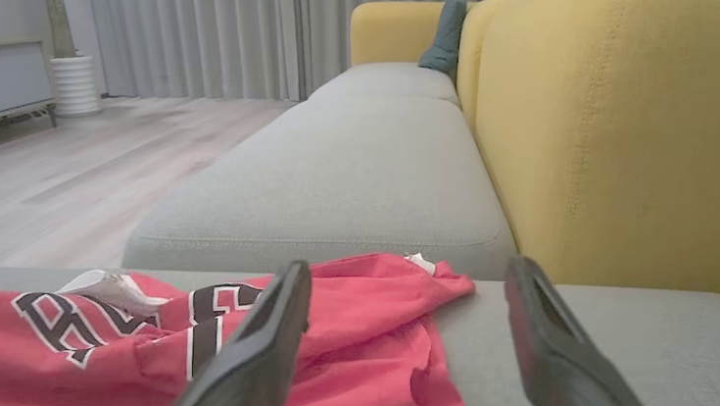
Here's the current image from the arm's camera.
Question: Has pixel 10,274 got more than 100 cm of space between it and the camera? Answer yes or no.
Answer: No

